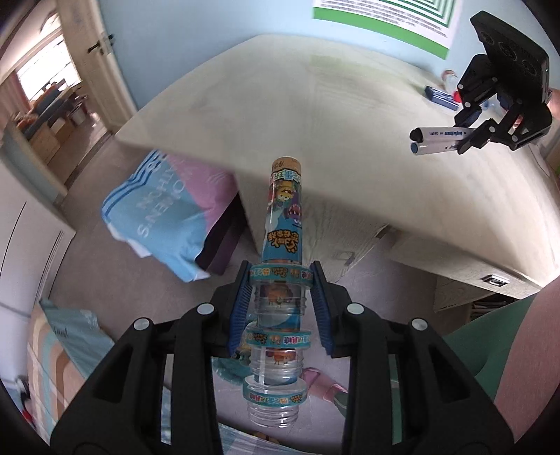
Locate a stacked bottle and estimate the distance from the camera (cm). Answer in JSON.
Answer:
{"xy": [281, 245], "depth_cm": 11.0}

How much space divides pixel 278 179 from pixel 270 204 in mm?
16

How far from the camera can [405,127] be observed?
0.295 meters

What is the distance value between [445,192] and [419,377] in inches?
10.92

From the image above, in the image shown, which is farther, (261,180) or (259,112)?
(259,112)

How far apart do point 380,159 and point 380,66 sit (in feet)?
1.391

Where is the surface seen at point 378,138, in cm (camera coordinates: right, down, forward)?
(14.2, -11.7, 27.6)

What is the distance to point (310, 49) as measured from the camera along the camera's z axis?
484 mm

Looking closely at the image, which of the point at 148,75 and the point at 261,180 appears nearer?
the point at 261,180

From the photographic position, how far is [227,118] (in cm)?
30.0

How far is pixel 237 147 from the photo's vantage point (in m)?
0.266

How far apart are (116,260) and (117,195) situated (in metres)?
0.579

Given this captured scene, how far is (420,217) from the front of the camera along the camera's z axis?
8.41 inches

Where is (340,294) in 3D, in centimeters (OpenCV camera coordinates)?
(2.6, 3.4, 9.0)

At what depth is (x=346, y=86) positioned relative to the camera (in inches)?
14.00

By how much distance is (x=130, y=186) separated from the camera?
0.651 metres

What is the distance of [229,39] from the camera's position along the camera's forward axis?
26.26 inches

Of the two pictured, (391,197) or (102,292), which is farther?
(102,292)
